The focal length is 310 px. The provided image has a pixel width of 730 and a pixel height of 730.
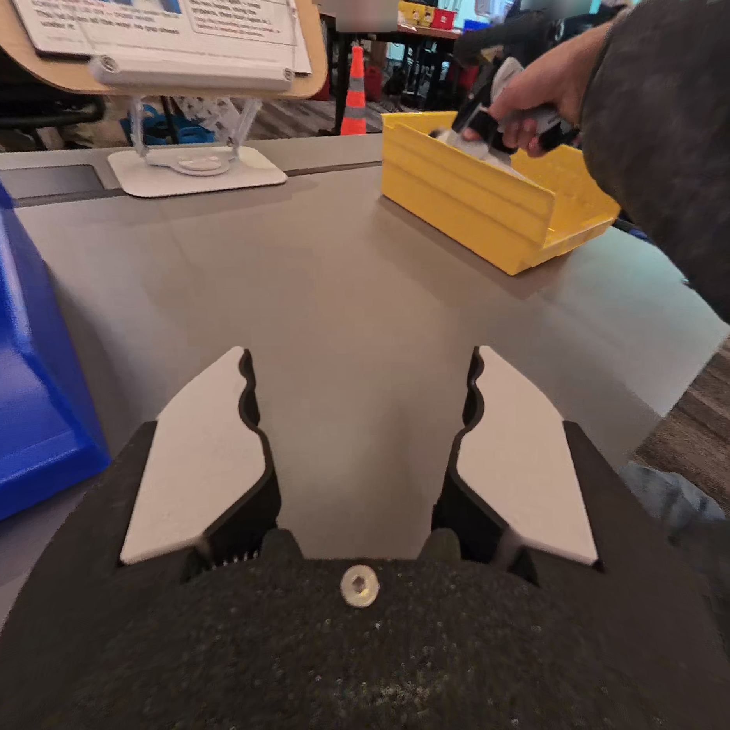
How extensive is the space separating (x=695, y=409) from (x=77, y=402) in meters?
1.816

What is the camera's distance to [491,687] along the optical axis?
0.039 m

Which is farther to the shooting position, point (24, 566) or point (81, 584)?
point (24, 566)

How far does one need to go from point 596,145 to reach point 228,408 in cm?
36.6

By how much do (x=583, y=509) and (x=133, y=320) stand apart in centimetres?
32.8

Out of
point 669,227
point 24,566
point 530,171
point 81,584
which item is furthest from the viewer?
point 530,171

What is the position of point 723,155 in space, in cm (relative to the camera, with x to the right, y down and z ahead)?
(22.9, -13.3, 20.2)

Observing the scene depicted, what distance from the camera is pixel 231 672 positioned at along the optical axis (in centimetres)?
4.0

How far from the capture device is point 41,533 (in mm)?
165

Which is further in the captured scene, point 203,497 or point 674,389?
point 674,389

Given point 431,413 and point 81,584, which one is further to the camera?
point 431,413

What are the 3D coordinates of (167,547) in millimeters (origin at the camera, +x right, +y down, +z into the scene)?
(-36, 34, 57)

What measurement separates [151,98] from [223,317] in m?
4.079

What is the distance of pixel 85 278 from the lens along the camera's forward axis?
298 millimetres

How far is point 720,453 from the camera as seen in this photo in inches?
43.78

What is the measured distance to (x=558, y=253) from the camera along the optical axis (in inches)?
15.87

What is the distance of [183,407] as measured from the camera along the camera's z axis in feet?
0.295

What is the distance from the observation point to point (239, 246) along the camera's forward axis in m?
0.366

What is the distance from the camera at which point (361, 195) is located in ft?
1.659

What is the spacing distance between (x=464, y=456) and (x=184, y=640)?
2.39 inches

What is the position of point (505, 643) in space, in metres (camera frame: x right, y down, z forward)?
(0.019, 0.038, 0.043)

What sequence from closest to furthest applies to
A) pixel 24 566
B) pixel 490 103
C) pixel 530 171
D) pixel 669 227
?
pixel 24 566 → pixel 669 227 → pixel 490 103 → pixel 530 171

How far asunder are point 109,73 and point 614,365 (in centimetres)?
56.7
